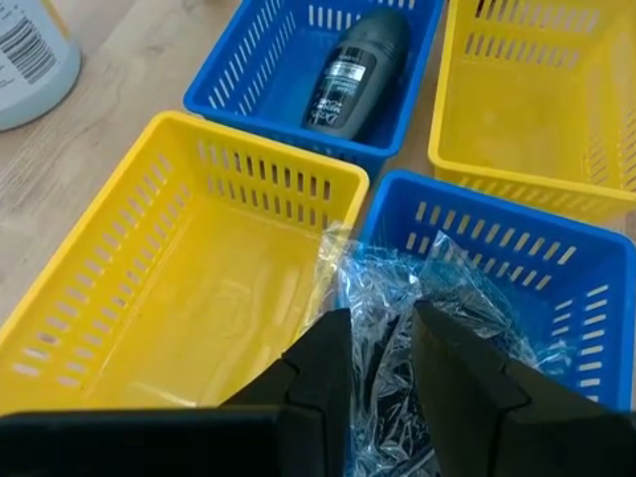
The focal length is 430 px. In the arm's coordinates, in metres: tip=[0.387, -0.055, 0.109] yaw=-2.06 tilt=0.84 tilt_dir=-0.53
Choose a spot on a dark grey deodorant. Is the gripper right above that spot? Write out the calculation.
Dark grey deodorant: pixel (363, 66)
Going straight down, the gripper lands at: (363, 356)
Gap right in the picture ≈ 0.007 m
Gap up in the picture ≈ 0.175 m
Picture right, in the arm's axes = (cos(yaw), sin(yaw)) = (cos(-2.06), sin(-2.06)) = (-0.470, -0.883)
Picture up, in the arm's axes = (-sin(yaw), cos(yaw)) = (0.883, -0.470)
Move = gap right × picture right + gap up × picture up = 0.007 × (-0.470, -0.883) + 0.175 × (0.883, -0.470) = (0.151, -0.088) m
New position = tip + move = (0.387, -0.055) + (0.151, -0.088) = (0.538, -0.143) m
Length of the move = √(0.151² + (-0.088)²) = 0.175 m
Lined up (within 0.02 m)? 0.175 ≥ 0.02, so no
